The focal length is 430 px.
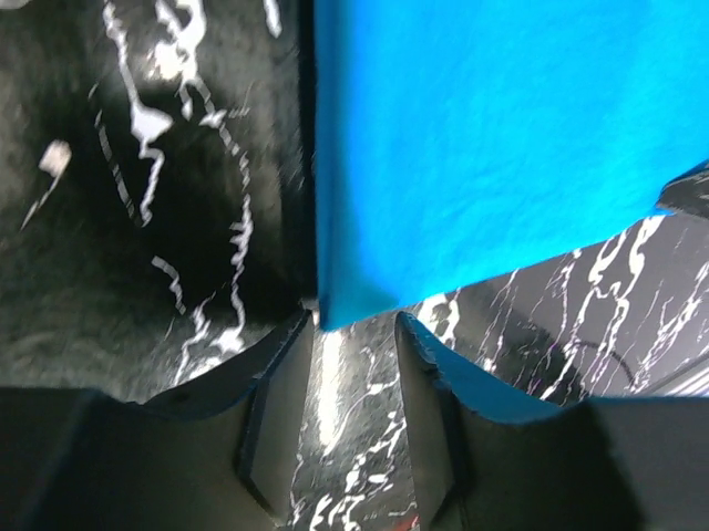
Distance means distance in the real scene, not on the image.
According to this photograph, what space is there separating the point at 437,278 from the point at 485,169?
42 millimetres

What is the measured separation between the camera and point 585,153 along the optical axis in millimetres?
168

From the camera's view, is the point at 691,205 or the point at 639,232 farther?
the point at 639,232

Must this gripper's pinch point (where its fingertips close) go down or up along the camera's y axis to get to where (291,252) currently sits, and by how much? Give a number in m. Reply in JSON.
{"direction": "up", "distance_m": 0.025}

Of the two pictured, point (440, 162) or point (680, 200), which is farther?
point (680, 200)

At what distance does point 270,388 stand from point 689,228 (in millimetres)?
334

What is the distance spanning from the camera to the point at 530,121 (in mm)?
148

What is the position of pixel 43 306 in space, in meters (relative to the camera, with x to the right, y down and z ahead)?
(-0.078, 0.009, 0.106)

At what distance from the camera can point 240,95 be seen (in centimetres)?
10.8

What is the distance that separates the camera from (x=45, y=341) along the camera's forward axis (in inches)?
4.34

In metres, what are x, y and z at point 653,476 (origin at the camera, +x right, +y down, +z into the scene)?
(0.021, 0.015, 0.030)

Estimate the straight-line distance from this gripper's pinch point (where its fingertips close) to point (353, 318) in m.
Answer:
0.003

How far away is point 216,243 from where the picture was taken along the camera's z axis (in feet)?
0.402

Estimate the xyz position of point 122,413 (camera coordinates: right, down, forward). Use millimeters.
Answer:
(-21, 13, 39)

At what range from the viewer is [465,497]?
64 mm

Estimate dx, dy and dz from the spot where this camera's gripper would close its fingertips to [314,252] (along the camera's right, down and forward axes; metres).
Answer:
(-0.012, -0.025, -0.007)

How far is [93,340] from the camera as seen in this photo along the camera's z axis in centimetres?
11.7

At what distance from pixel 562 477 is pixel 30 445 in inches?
1.74

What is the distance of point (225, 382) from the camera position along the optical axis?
8.5cm

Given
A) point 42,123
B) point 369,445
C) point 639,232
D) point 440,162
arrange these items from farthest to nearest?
point 639,232 → point 369,445 → point 440,162 → point 42,123

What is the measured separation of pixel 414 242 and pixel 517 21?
2.87 inches

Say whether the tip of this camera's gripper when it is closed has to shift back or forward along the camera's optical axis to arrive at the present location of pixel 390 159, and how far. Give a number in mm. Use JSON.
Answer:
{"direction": "back", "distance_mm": 23}

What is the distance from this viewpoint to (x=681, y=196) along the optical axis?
22.5cm

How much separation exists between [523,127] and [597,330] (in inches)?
8.15

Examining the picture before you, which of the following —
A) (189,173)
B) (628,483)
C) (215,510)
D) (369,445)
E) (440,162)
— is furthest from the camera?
(369,445)

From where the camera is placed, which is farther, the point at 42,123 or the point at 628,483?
the point at 42,123

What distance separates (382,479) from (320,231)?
165mm
